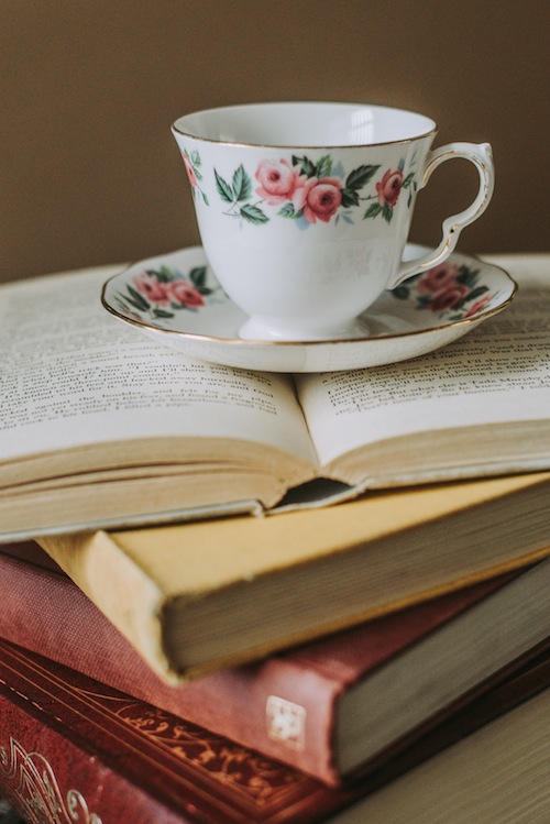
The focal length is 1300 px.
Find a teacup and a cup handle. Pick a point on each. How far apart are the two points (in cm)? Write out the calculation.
Teacup: pixel (315, 208), depth ≈ 40.7 cm
Cup handle: pixel (460, 218), depth ≈ 44.1 cm
Gap across the image ≈ 5.0 cm
Depth gap = 44.1 - 40.7 = 3.4 cm
Straight-line distance = √(gap across the image² + depth gap²) = √(5.0² + 3.4²) = 6.0 cm
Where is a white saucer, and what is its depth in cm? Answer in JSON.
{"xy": [388, 322], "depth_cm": 46.3}
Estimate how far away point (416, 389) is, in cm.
40.2
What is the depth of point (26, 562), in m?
0.410
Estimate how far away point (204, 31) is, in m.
0.541
